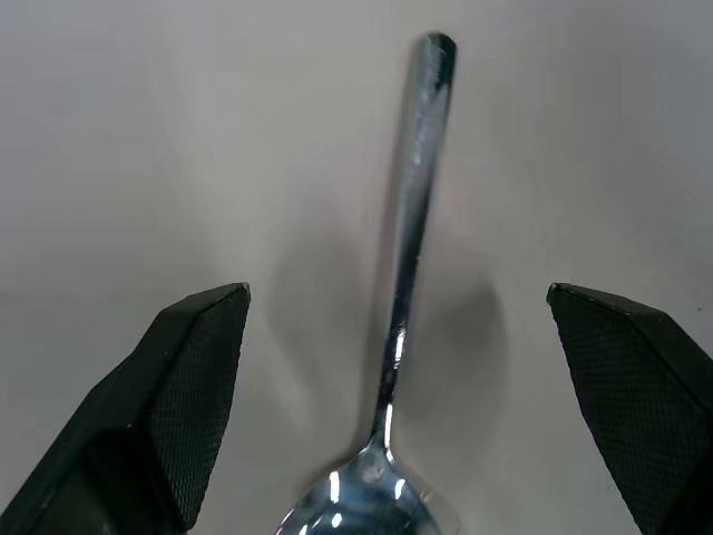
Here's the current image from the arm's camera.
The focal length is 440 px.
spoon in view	YES
